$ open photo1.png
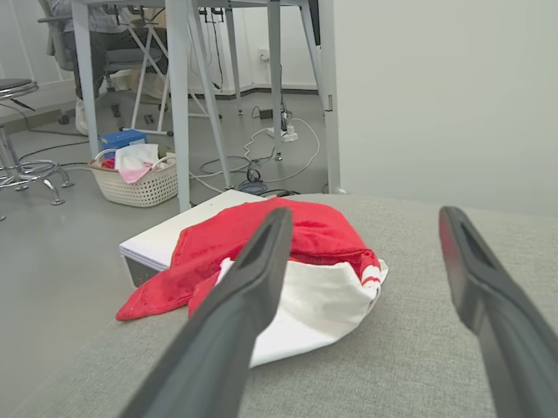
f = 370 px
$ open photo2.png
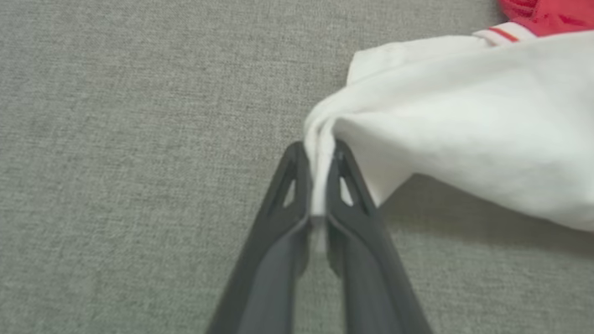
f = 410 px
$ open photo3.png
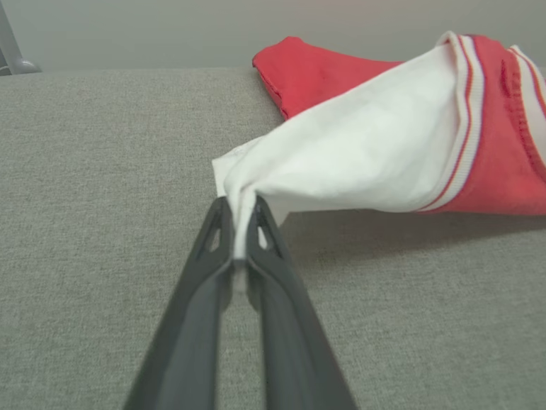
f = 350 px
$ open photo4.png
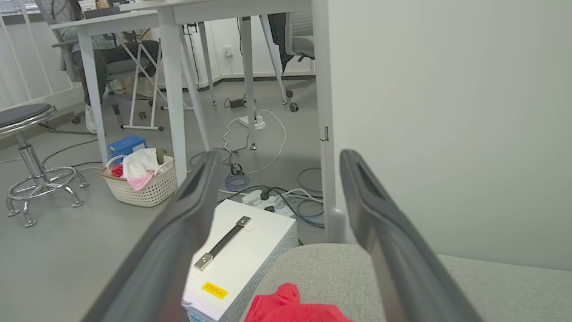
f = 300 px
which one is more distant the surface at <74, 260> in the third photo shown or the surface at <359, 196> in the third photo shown the surface at <74, 260> in the third photo shown
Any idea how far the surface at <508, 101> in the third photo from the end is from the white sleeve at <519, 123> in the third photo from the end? roughly 0.3 inches
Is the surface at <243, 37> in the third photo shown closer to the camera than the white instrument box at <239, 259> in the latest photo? yep
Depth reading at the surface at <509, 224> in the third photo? roughly 9.5 inches
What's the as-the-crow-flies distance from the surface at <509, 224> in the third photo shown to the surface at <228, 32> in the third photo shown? roughly 19.1 inches
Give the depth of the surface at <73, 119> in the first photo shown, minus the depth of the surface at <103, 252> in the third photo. 108.3 inches
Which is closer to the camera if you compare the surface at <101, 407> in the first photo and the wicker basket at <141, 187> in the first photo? the surface at <101, 407> in the first photo
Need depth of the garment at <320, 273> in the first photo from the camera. roughly 9.6 inches
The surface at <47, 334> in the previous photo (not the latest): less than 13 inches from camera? yep
